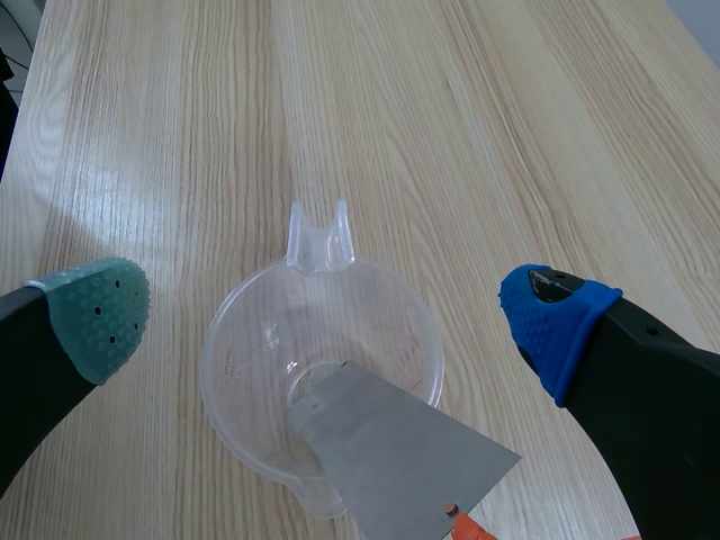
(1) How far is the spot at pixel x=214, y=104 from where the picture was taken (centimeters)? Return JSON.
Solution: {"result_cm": 35.4}
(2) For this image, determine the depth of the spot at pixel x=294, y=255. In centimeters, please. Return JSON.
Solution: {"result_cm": 28.8}
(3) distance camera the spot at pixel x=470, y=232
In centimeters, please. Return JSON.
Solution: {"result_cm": 30.5}
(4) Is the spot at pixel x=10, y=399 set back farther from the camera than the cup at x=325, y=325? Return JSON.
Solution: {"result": false}
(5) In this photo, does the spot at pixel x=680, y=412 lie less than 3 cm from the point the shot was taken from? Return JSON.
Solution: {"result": false}
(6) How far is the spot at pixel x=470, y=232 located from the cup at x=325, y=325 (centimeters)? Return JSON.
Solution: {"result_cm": 11.9}
